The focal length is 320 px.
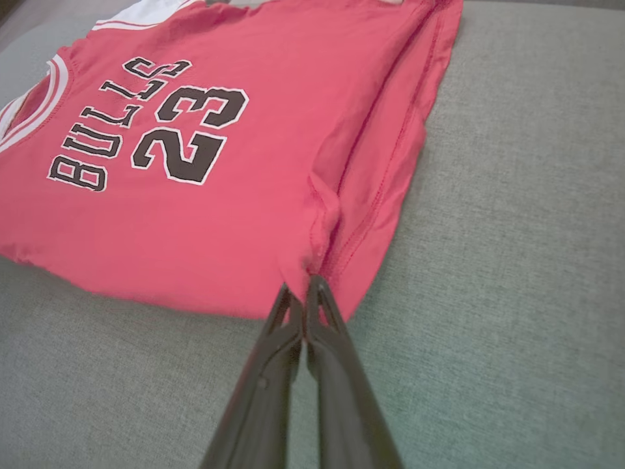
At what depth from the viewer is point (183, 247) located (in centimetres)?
19.4

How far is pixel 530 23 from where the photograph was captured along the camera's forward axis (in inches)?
10.15

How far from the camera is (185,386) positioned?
175 mm

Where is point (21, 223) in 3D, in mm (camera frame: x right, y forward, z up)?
(-211, 220, 9)

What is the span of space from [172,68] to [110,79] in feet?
0.20

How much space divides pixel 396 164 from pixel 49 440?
27.9cm

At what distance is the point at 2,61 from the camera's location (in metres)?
0.44

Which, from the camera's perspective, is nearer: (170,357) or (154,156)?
(170,357)

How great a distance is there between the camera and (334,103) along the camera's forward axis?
0.23 metres

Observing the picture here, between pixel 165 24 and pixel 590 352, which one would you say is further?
pixel 165 24

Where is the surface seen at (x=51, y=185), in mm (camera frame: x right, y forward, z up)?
(-209, 248, 40)

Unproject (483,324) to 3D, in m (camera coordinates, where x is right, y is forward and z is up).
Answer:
(0.084, 0.156, -0.044)

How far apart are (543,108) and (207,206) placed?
221 millimetres

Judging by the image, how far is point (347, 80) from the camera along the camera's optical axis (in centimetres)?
24.5

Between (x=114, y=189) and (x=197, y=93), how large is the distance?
0.10 meters

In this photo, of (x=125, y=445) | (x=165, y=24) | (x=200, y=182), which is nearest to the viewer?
(x=125, y=445)

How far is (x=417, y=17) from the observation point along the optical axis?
0.26m

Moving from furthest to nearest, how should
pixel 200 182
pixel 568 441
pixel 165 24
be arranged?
pixel 165 24 → pixel 200 182 → pixel 568 441

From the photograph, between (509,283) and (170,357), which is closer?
(509,283)

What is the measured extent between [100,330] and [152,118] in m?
0.17

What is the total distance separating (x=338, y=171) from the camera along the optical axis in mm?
198

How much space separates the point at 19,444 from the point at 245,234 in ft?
0.69

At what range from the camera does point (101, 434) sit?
177 mm
